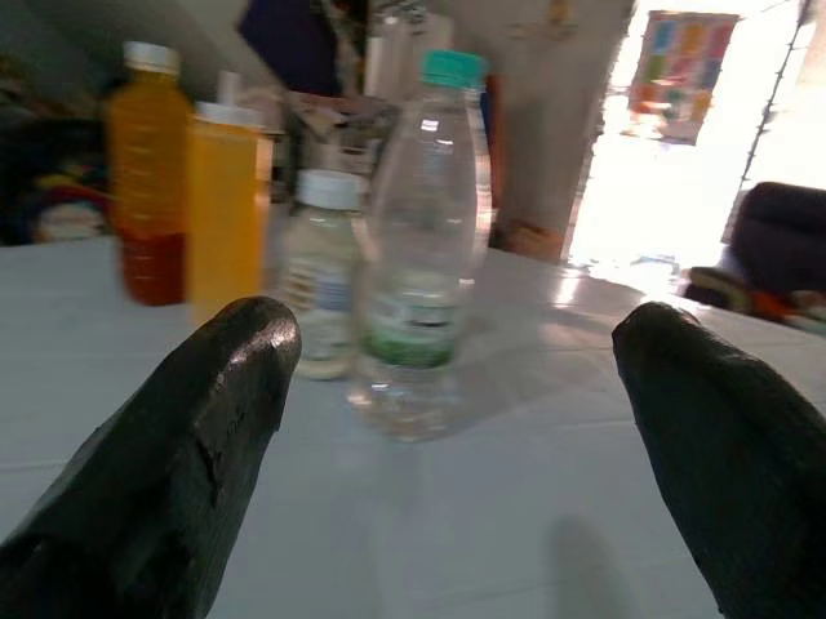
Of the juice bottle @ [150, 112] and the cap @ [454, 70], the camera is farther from the juice bottle.
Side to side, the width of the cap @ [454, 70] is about 1.6 cm.
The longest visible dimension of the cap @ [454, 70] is 3.0 cm.
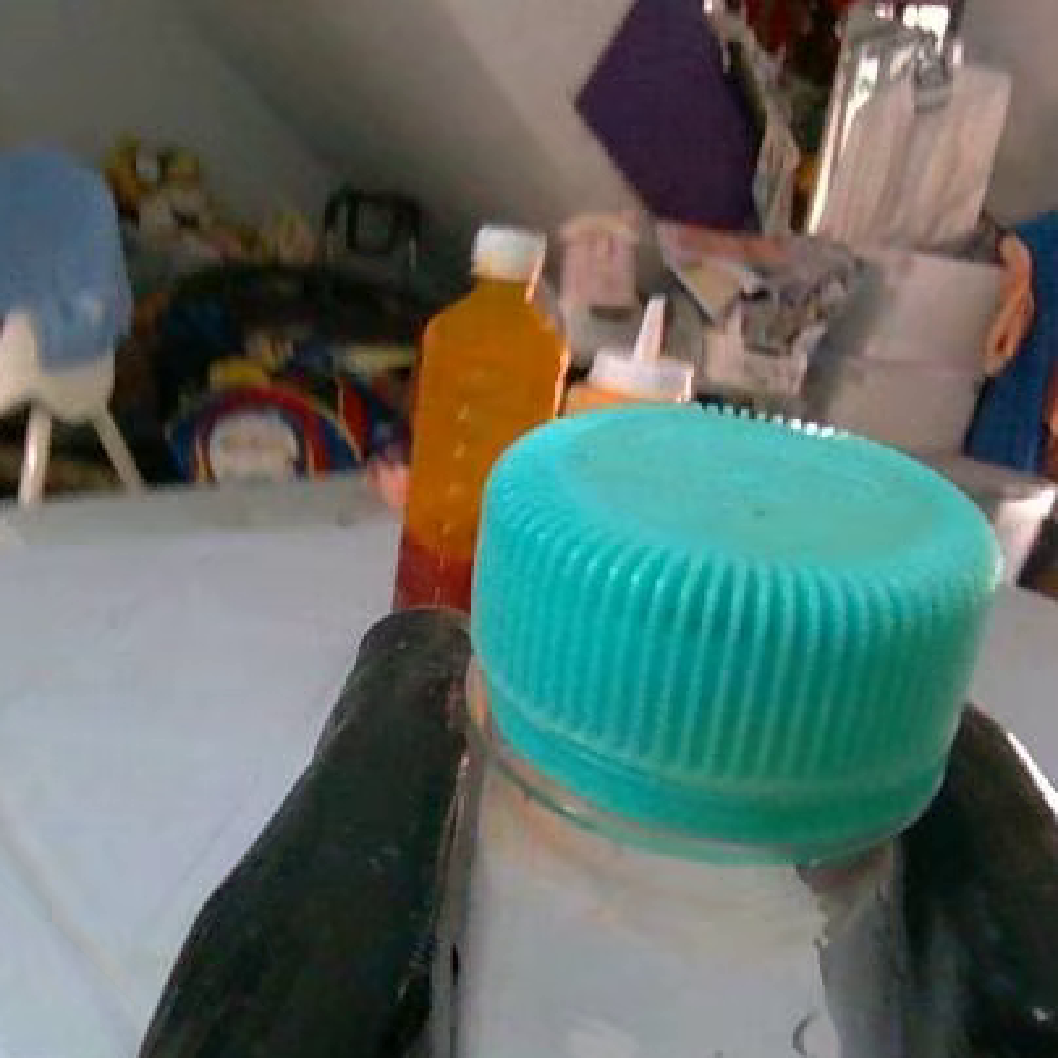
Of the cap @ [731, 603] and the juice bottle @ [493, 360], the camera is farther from the juice bottle.
